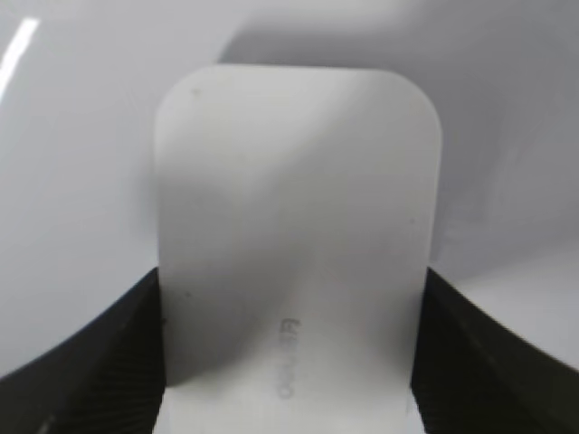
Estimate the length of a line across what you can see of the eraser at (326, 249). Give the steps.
Actual size ≈ 6.1 cm
Edges: (159, 249), (429, 249)
Size in the image = 429 − 159 = 270 px
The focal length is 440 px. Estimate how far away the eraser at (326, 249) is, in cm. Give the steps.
Distance = focal length × actual size ÷ size in the image = 440 × 6.1 ÷ 270 = 9.9 cm
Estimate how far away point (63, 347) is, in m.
0.08
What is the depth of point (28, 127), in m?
0.15
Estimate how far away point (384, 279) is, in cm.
9.9
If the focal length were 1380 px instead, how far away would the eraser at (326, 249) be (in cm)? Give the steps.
Distance = focal length × actual size ÷ size in the image = 1380 × 6.1 ÷ 270 = 31.2 cm
